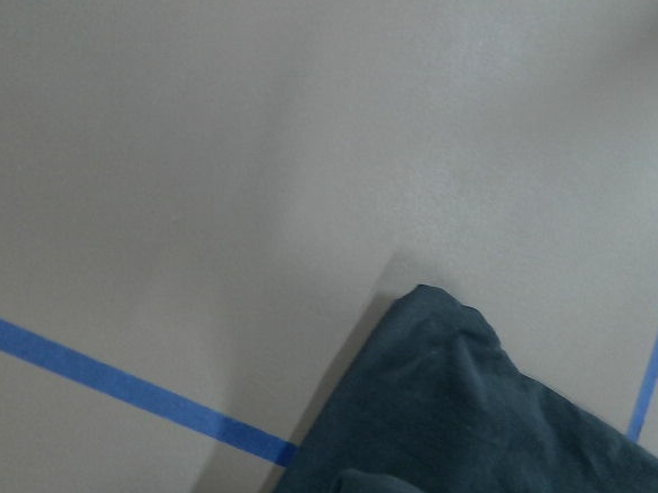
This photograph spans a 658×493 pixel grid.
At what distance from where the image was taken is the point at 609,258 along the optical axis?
29.0cm

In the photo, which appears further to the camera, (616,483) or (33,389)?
(616,483)

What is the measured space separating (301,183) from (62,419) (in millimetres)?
133

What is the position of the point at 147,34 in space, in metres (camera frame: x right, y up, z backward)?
(-0.073, 0.086, -0.217)

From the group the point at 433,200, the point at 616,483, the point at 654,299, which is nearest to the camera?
the point at 433,200

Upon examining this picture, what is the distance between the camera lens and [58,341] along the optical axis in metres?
0.20

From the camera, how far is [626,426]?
28.8cm

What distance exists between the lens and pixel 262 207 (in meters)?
0.23

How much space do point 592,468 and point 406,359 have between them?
5.13 inches

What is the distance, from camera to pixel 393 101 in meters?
0.25

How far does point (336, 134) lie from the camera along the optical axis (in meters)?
0.24

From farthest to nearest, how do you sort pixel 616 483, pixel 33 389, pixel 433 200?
pixel 616 483 > pixel 433 200 > pixel 33 389

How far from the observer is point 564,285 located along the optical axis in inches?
10.96

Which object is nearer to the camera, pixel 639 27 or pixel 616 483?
pixel 616 483

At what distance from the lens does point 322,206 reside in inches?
9.31

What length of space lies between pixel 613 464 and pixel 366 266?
0.18 metres

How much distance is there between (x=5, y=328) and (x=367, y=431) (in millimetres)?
148

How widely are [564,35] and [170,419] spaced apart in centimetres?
28.0

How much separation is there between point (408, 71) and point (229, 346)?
0.501ft

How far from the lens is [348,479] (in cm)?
21.0

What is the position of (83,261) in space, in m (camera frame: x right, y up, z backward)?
(-0.094, -0.006, -0.205)

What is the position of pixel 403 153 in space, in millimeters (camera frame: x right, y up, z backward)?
(36, 44, -251)

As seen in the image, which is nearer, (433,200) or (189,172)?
(189,172)
